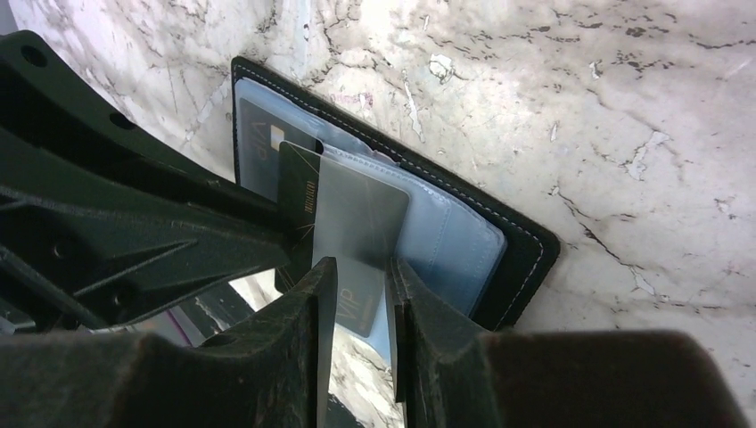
the card holder located at (531,254) side relative to gripper (left/right) = Right
